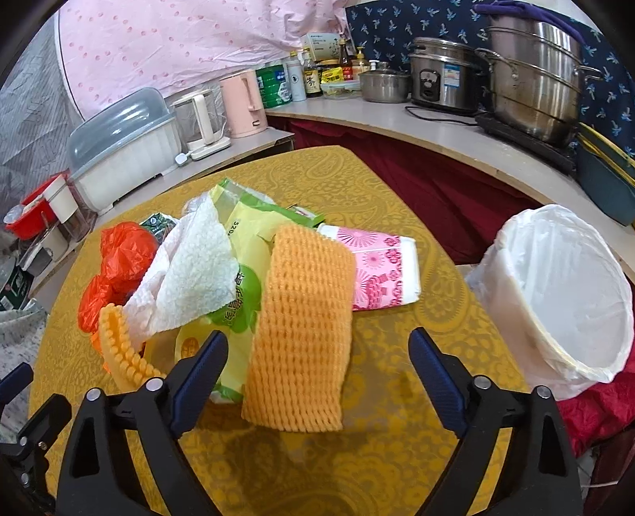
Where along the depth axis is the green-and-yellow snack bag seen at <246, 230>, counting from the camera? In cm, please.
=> Roughly 15.3 centimeters.
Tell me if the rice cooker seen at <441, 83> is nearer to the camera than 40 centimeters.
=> no
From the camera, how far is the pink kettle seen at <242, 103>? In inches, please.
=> Roughly 26.2 inches.
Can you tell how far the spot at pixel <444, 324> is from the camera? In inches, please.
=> Depth: 7.1 inches.
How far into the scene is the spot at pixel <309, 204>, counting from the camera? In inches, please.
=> 12.8 inches, roughly.
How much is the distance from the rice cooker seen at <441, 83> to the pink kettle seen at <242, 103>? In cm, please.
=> 63.8 centimeters or so.
